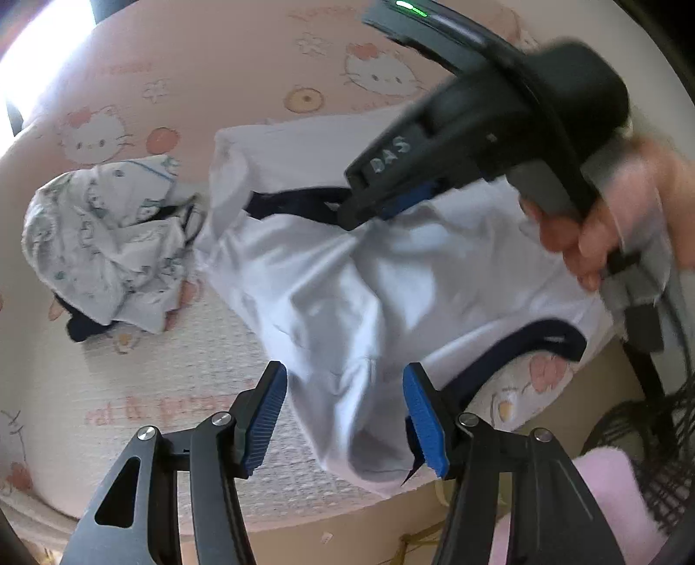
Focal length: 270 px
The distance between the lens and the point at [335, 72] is 35.5 cm.
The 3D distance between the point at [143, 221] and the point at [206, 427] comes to 25.5 cm.
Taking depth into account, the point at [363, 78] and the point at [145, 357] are 51.5 cm apart.
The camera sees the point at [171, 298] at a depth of 18.4 cm.
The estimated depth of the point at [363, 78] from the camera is 36.5 cm.
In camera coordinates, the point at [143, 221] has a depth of 21.5 cm.
